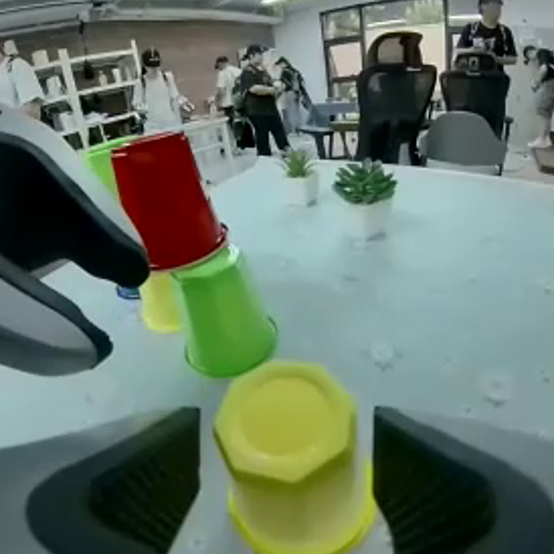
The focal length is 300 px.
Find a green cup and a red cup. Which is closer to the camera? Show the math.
Green cup: pixel (229, 328), depth ≈ 19.1 cm
Red cup: pixel (160, 187), depth ≈ 16.7 cm
Comparison: 16.7 < 19.1
Closer: red cup
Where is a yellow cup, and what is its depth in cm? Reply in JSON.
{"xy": [288, 425], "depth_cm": 8.9}
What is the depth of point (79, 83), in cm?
315.1
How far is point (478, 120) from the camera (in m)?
1.256
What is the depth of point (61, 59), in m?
2.740
